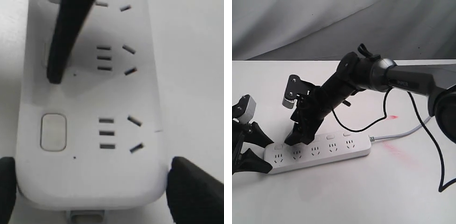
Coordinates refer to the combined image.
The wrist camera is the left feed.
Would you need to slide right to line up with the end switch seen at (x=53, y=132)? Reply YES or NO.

NO

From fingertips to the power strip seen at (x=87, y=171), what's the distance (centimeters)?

1.2cm

